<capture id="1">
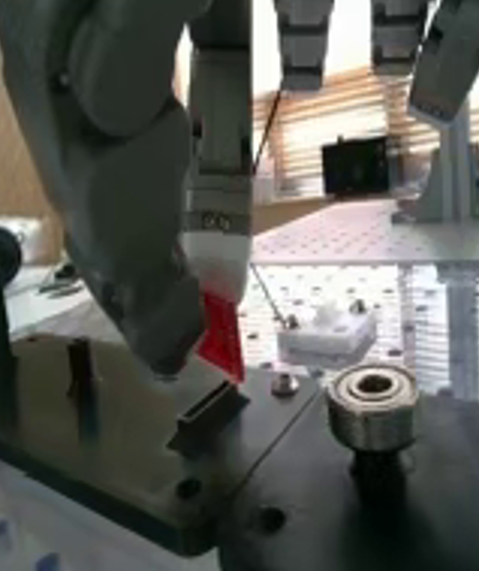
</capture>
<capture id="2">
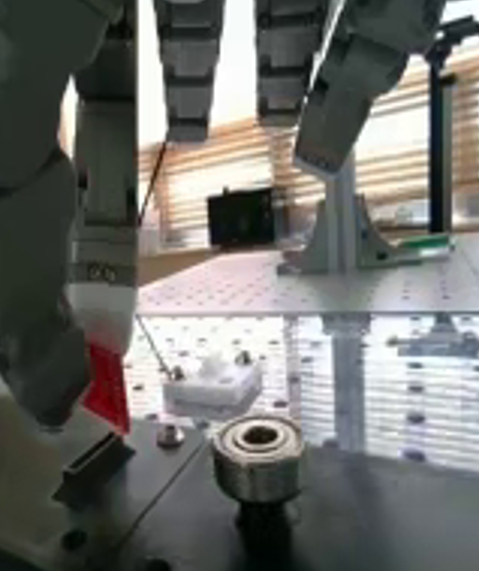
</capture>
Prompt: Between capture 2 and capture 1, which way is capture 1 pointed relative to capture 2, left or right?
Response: left

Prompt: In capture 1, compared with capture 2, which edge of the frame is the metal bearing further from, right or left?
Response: left

